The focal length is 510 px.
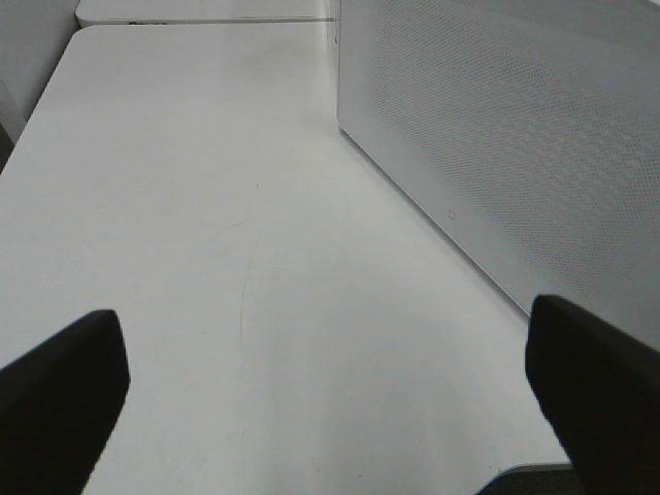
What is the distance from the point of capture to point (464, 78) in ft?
1.167

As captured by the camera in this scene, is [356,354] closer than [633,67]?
No

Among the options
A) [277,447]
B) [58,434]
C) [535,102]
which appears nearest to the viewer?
[58,434]

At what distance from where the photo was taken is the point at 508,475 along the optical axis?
0.334 m

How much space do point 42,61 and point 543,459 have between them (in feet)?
2.228

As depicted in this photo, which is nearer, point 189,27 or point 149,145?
point 149,145

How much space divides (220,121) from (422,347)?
336 mm

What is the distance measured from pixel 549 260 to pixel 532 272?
0.97 inches

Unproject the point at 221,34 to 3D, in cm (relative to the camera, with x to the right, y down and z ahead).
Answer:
(-14.3, -25.5, 68.6)

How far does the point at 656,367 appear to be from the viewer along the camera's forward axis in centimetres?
8.6

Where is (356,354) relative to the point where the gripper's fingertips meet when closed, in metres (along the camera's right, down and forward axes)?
(0.021, 0.066, 0.265)

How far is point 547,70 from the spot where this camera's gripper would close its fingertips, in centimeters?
24.5

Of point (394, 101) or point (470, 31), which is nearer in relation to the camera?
point (470, 31)

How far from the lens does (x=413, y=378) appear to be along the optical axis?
1.226 ft

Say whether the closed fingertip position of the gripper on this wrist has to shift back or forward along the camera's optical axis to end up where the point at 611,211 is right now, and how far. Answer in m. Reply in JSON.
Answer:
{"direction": "forward", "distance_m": 0.173}

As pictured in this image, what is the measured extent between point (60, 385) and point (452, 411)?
0.314 metres

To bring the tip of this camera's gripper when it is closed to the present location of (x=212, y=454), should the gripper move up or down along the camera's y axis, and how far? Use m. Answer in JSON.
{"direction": "down", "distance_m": 0.121}

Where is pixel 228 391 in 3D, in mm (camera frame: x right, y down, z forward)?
(-72, 120, 368)

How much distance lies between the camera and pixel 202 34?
68.7 centimetres

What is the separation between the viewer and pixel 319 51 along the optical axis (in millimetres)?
657

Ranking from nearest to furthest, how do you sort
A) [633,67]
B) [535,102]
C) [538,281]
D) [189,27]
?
[633,67] < [535,102] < [538,281] < [189,27]

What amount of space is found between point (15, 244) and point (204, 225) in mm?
165

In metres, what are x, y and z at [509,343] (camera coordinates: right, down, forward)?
(0.139, 0.091, 0.391)

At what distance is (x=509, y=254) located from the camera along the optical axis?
0.391 meters

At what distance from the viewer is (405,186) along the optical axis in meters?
0.484

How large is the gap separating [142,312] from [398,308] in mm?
206

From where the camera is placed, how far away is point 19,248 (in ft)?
1.493
